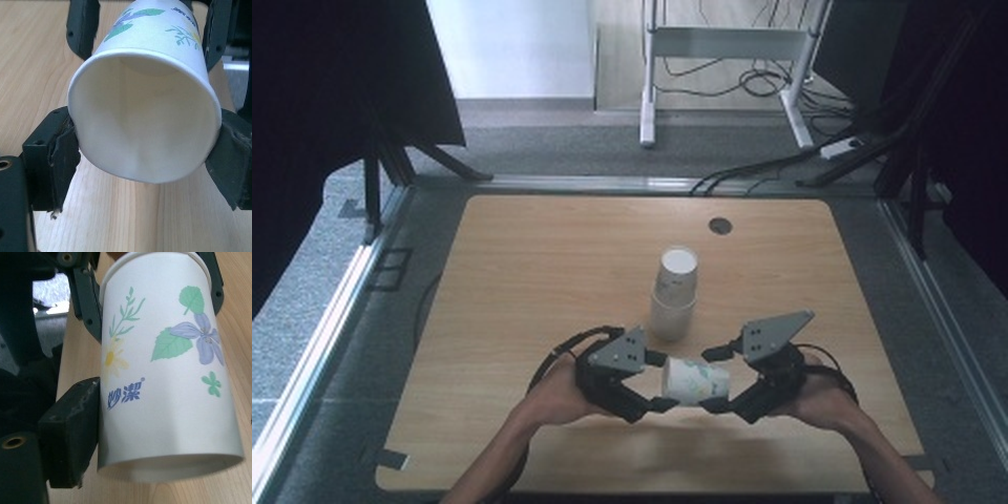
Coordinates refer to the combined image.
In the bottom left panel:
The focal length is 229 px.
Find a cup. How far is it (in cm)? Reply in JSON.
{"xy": [167, 373], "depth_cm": 7.7}
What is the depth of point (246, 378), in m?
0.251
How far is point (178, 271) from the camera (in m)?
0.092
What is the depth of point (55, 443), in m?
0.064
